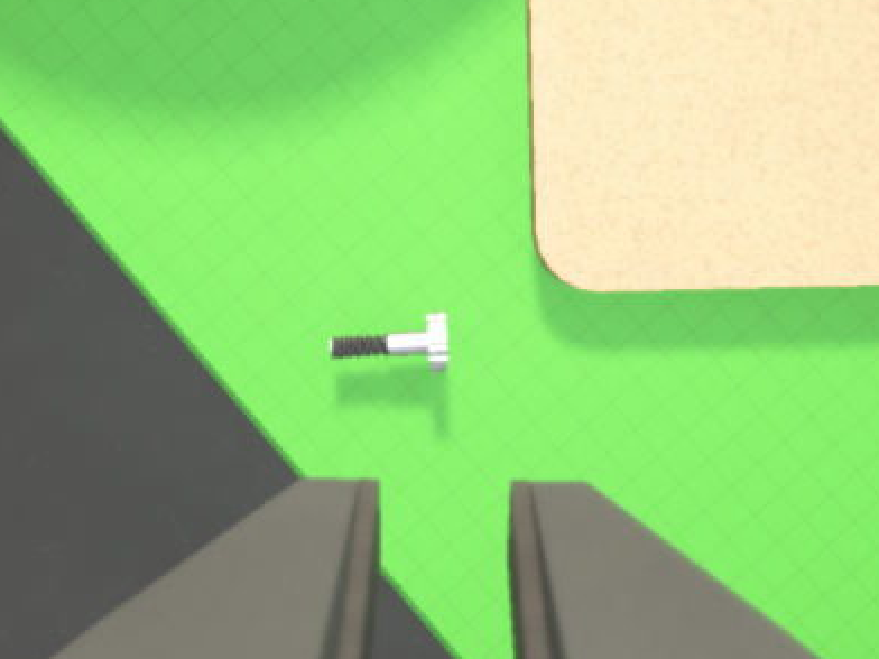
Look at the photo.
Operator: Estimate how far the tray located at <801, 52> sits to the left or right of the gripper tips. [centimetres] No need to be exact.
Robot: Right 9 cm
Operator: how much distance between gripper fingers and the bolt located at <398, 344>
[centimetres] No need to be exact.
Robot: Roughly 11 cm
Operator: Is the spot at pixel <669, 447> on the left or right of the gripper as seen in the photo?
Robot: Right
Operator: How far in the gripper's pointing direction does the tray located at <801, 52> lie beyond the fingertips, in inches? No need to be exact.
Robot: Roughly 6 in
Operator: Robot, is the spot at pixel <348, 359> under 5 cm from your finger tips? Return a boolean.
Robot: False
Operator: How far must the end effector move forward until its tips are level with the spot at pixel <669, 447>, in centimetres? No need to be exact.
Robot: Roughly 10 cm
